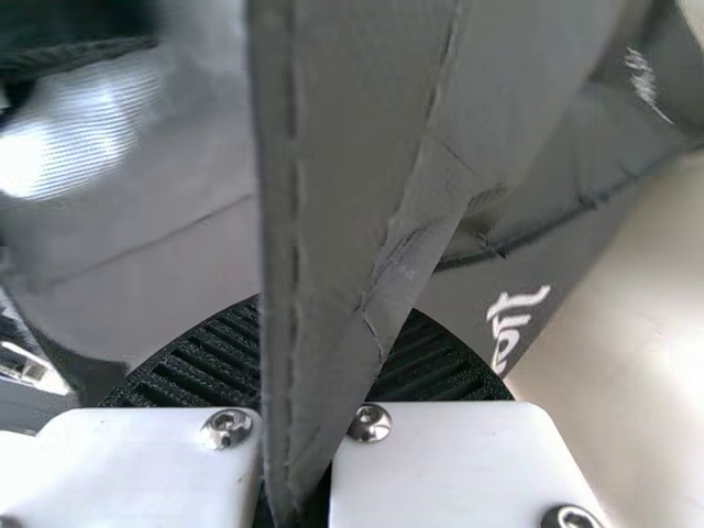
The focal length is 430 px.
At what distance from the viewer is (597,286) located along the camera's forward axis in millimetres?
325

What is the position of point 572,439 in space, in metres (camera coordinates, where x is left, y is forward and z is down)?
(-0.147, 0.286, 0.118)

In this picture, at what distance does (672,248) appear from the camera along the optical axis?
1.000 ft

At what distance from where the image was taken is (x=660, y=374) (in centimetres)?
27.2

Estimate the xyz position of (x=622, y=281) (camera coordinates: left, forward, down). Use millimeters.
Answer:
(-199, 317, 13)

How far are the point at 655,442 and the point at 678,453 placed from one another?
1.2 cm

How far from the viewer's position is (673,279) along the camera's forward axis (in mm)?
294

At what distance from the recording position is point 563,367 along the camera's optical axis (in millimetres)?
313

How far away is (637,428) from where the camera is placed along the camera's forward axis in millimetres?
265

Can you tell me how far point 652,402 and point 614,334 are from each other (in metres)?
0.050

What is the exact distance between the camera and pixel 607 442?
0.272 metres

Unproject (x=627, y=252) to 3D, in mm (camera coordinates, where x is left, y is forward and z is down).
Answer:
(-208, 324, -8)

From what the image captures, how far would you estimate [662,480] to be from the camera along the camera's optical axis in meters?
0.246

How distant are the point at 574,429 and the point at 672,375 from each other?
0.069 m

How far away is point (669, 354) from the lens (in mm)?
274
